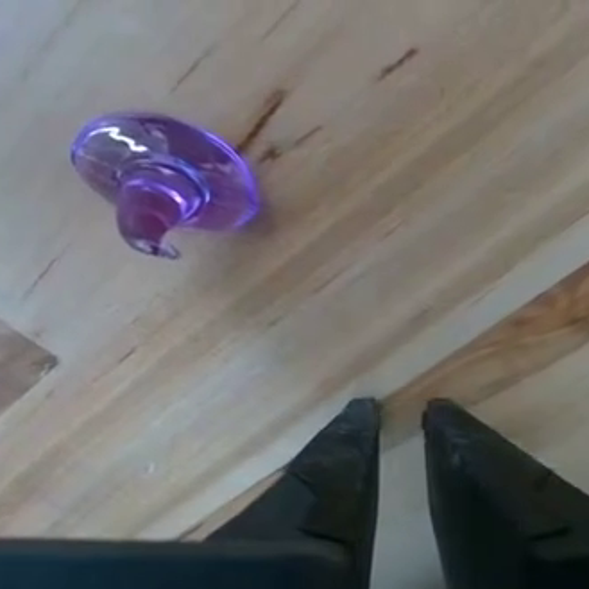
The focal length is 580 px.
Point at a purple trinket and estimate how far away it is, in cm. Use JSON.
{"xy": [162, 178], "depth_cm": 7.2}
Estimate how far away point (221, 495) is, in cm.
11.7
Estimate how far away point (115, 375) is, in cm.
9.7
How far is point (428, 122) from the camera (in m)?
0.079
